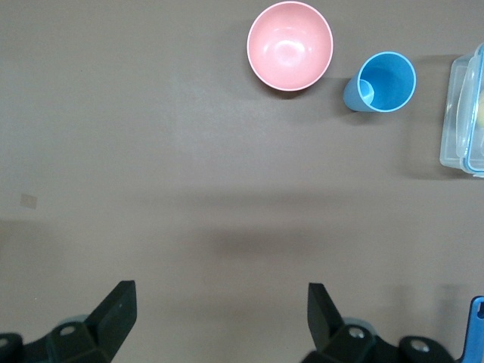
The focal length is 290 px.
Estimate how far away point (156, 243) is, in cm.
55.2
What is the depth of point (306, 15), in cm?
45.9
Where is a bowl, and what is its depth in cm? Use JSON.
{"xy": [290, 39], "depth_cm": 48.7}
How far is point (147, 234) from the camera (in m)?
0.550
